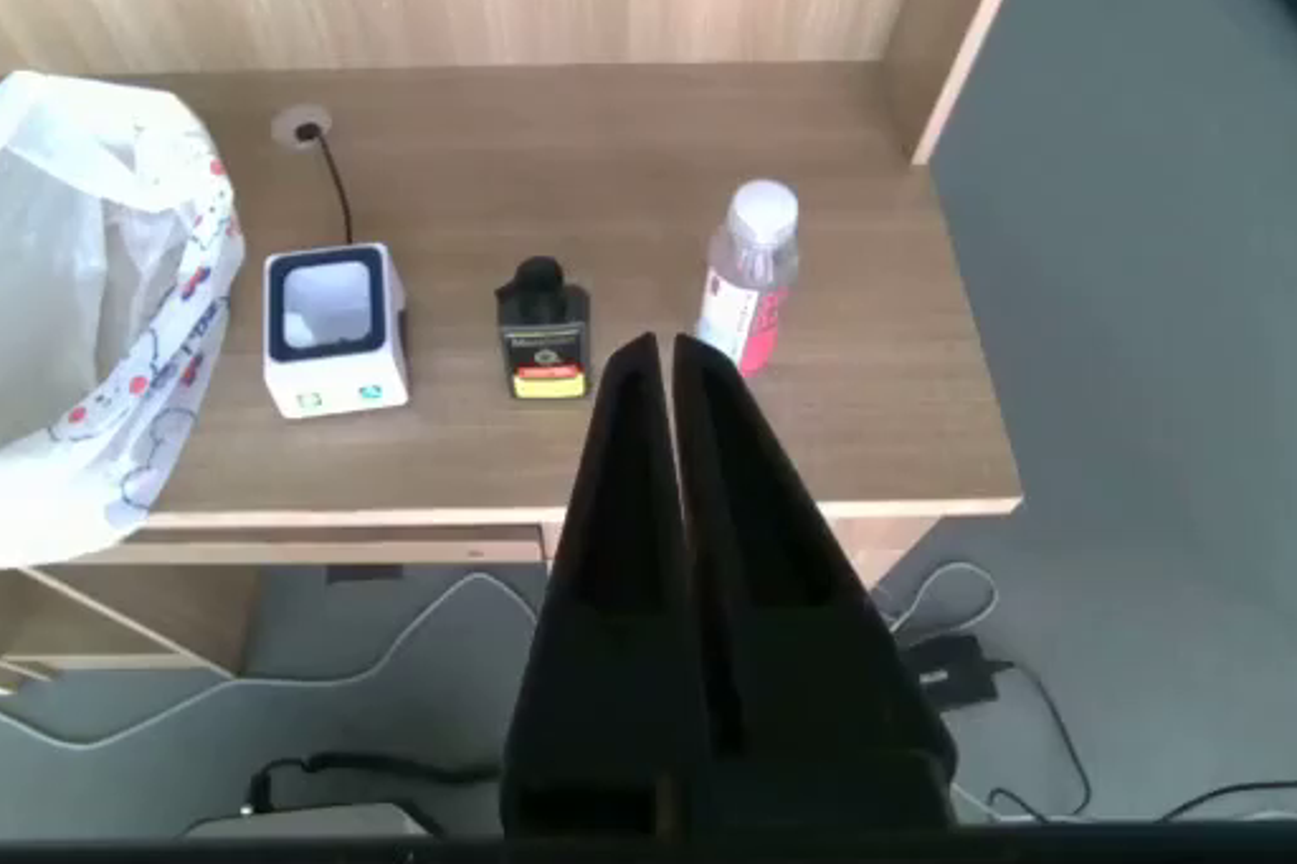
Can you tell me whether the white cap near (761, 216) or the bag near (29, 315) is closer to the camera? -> The white cap
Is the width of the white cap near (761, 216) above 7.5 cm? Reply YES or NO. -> NO
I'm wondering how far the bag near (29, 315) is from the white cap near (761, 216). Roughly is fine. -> 57 cm
